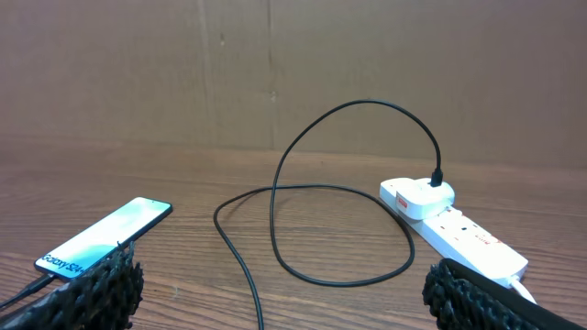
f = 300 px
Q: Where is the phone at (111, 234) left-right relative to the gripper fingers, and how far?
Options: 24 cm right | 24 cm left
A: 24 cm left
Q: Along the approach direction, how far is the phone at (111, 234) past the fingertips?
Options: 9 cm | 15 cm | 24 cm | 6 cm
A: 24 cm
